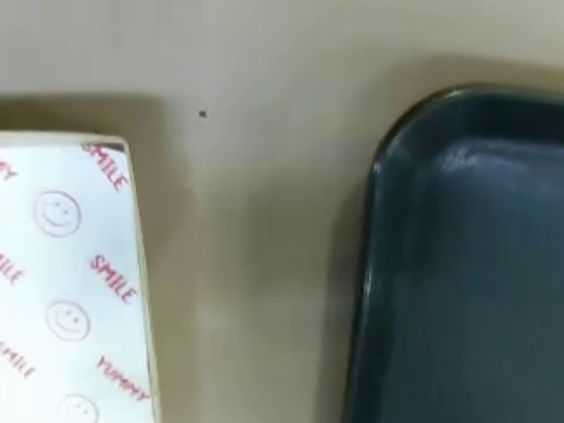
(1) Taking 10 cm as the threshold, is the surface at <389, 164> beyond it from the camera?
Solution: yes
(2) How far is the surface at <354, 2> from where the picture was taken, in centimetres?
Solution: 19.0 cm
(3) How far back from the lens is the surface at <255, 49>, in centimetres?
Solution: 19.6 cm
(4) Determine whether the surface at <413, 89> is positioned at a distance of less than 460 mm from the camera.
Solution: yes
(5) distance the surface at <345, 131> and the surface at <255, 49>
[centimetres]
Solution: 3.9 cm
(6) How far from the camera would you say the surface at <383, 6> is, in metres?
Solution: 0.190 m
